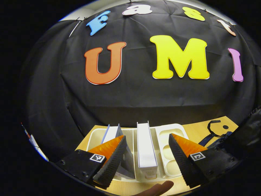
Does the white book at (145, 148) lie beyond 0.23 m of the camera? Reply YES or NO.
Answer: NO
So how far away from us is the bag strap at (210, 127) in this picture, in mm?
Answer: 339 mm
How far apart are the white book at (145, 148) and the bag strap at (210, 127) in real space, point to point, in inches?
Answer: 20.8 in
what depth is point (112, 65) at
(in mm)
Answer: 447 mm
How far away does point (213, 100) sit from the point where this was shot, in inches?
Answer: 13.8 in
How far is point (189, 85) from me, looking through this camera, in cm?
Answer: 37.2 cm
